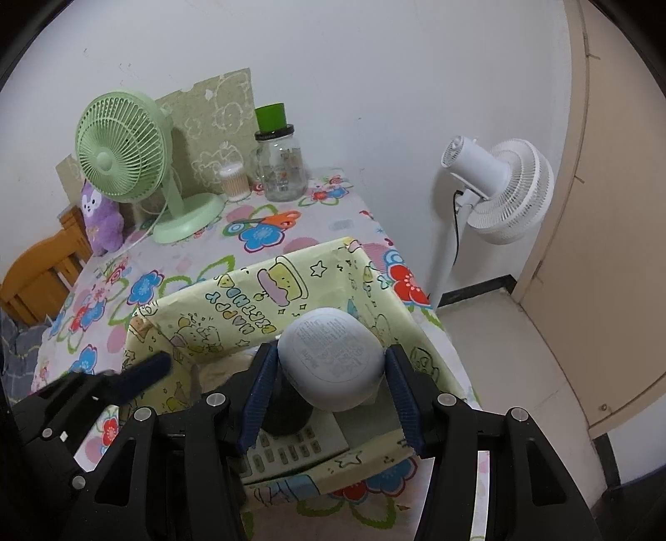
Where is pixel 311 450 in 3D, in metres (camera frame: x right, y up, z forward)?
(-0.013, -0.114, 0.151)

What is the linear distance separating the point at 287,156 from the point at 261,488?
1.496 feet

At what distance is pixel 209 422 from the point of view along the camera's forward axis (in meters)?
0.06

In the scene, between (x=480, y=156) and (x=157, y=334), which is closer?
(x=157, y=334)

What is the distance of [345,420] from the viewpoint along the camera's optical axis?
0.18 m

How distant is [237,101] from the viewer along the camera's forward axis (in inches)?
16.41

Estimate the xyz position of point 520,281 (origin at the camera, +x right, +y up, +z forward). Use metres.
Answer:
(0.945, 0.022, 1.026)

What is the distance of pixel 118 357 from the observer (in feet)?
0.81

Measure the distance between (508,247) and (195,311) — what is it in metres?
1.19

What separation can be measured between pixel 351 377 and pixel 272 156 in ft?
1.36

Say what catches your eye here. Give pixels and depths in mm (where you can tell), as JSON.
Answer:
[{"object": "box", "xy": [233, 308], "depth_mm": 196}, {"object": "chair", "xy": [46, 271]}, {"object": "white fan", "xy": [500, 192], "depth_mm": 466}, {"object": "white round container", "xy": [331, 360], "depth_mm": 110}]

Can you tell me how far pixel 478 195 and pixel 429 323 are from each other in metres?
0.45

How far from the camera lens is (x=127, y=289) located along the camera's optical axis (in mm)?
345

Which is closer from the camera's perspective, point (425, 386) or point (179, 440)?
point (179, 440)

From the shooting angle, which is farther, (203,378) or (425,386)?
(203,378)

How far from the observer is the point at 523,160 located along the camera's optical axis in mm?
405

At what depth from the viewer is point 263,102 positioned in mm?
433

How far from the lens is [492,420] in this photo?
0.216ft
